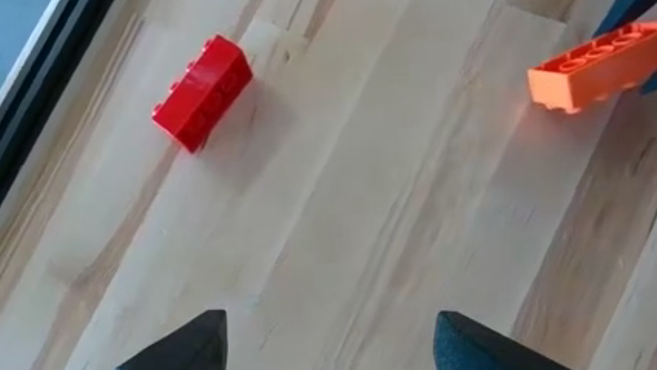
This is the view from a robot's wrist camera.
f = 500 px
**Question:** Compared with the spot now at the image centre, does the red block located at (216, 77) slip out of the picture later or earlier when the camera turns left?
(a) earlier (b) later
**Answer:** (b) later

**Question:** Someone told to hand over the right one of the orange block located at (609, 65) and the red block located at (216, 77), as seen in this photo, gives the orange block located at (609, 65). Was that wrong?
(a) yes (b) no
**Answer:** (b) no

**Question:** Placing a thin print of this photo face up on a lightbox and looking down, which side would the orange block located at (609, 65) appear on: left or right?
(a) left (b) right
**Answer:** (b) right

